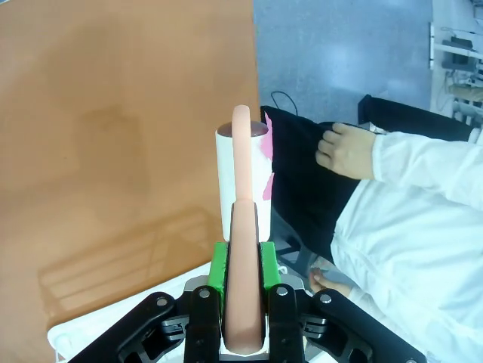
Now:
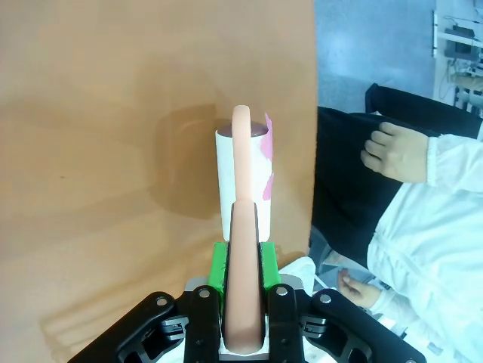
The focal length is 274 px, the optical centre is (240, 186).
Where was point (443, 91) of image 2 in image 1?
[441, 102]
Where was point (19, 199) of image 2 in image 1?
[34, 175]
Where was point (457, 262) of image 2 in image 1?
[409, 258]
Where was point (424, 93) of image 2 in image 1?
[420, 104]
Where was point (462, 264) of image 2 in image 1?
[414, 260]
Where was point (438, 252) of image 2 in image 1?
[391, 249]
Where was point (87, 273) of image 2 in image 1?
[78, 234]
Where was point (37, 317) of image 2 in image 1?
[37, 269]
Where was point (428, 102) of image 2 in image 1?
[418, 113]
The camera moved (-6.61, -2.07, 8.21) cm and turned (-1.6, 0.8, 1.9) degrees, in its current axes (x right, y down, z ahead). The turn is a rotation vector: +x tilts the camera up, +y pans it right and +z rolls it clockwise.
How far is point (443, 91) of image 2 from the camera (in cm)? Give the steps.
Match in image 1: (441, 102)
Lens distortion: too large to triangulate
Depth ≈ 244.1 cm
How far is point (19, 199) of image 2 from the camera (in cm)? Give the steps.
Match in image 1: (34, 175)
Lens distortion: too large to triangulate
Depth ≈ 15.8 cm
